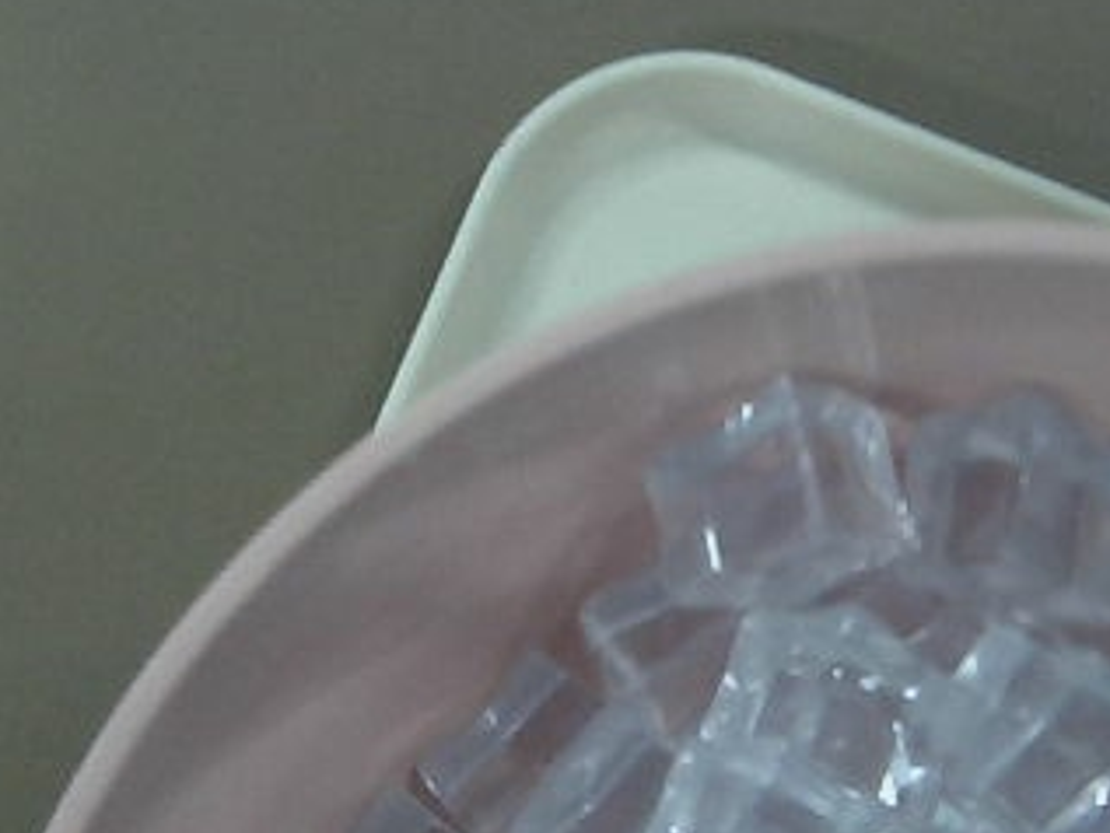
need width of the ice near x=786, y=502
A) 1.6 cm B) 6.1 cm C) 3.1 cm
C) 3.1 cm
